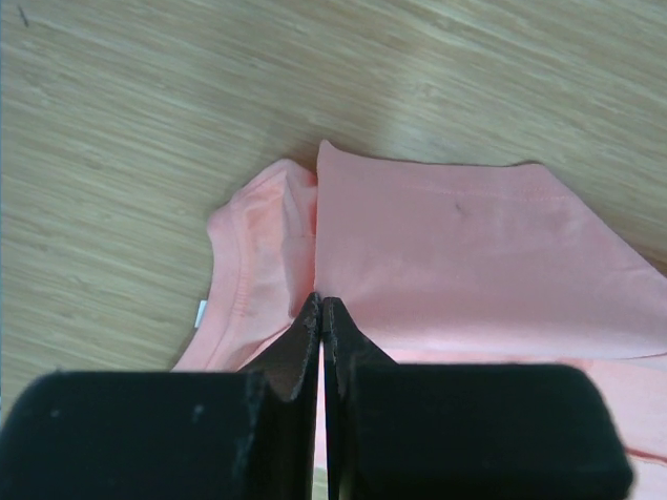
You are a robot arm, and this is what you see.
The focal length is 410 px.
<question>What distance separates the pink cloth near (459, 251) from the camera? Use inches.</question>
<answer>9.9 inches</answer>
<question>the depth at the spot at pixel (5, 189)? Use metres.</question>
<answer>0.268 metres</answer>
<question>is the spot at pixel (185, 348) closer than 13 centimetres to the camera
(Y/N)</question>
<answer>N</answer>
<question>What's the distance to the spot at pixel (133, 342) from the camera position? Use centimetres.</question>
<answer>31.4 centimetres</answer>
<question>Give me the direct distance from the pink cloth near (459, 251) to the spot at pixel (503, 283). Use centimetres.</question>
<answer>3.5 centimetres</answer>
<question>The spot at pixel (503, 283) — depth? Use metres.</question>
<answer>0.255 metres</answer>
